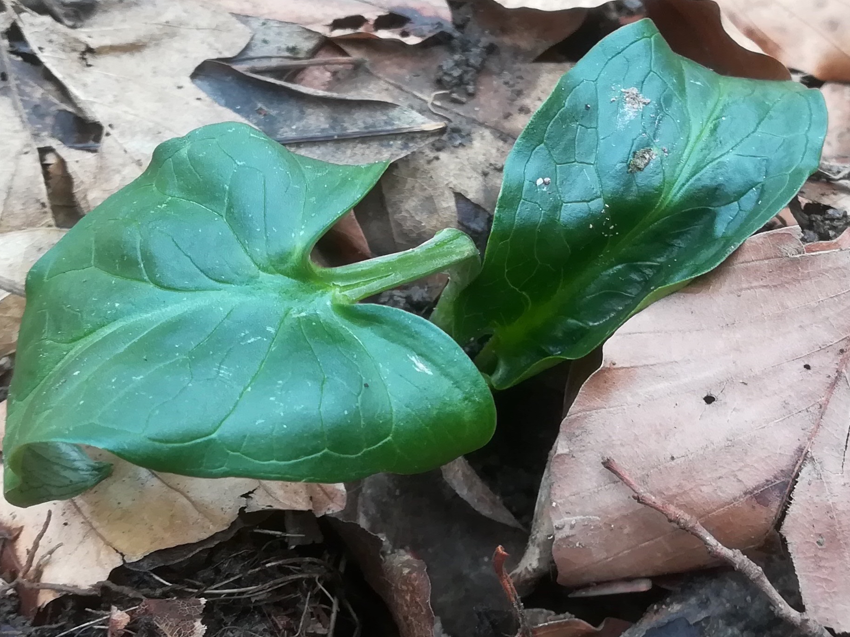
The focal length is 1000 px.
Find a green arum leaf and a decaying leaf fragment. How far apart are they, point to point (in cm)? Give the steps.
Green arum leaf: at (231, 332), depth ≈ 12.8 cm
Decaying leaf fragment: at (792, 436), depth ≈ 13.1 cm
Offset across the image ≈ 7.4 cm
Depth offset = 13.1 − 12.8 = 0.3 cm
Straight-line distance = √(offset across the image² + depth offset²) = √(7.4² + 0.3²) = 7.4 cm
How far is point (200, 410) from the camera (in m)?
0.118
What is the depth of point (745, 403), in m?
0.133
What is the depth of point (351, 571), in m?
0.145
